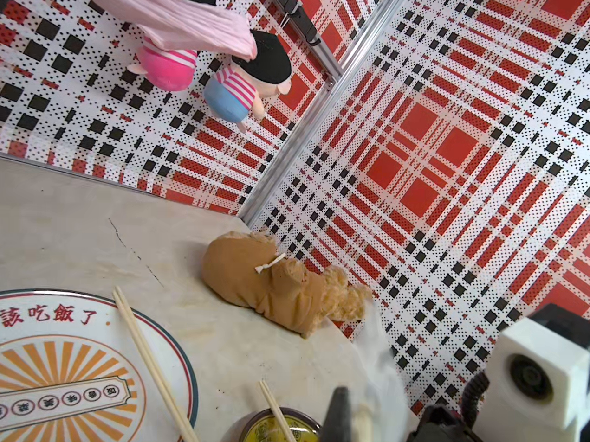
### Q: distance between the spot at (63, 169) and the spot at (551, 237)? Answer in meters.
0.914m

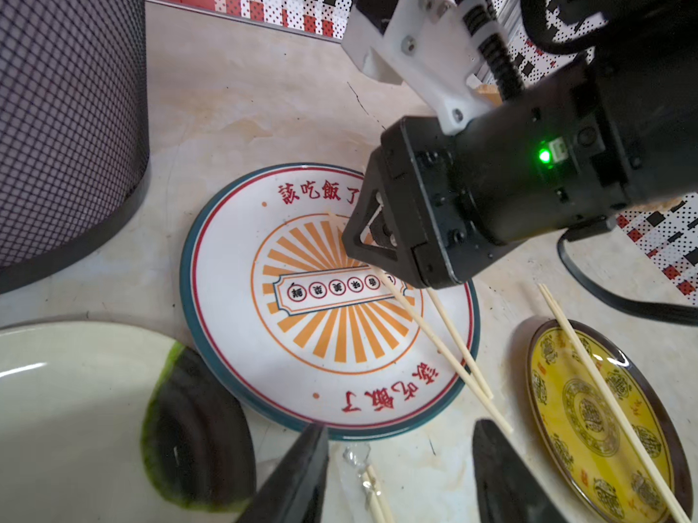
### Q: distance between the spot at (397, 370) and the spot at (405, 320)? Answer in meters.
0.038m

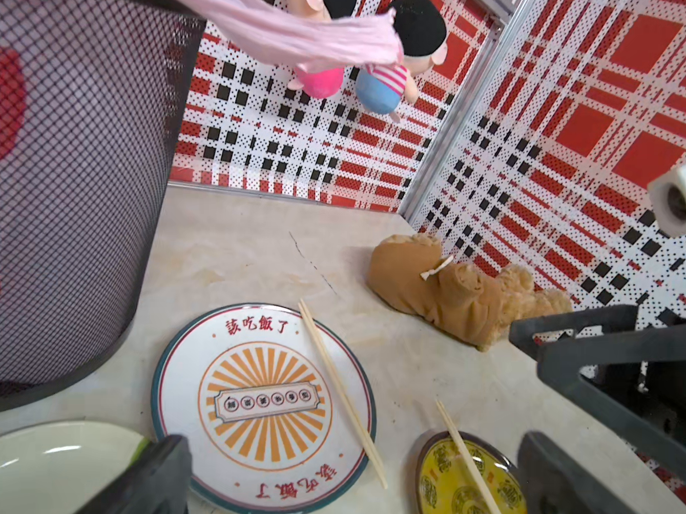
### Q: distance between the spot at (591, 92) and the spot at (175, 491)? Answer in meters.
0.799m

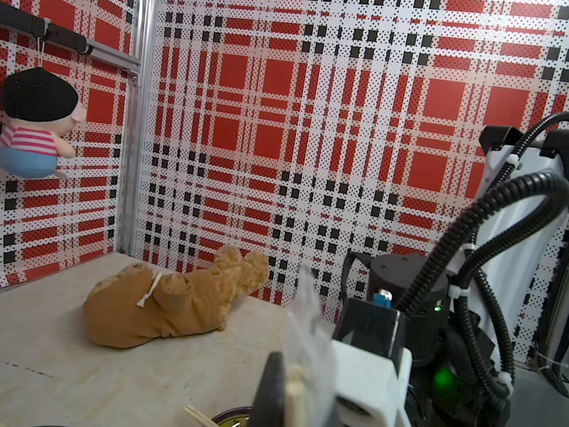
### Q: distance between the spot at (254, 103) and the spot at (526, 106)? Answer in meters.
0.566m

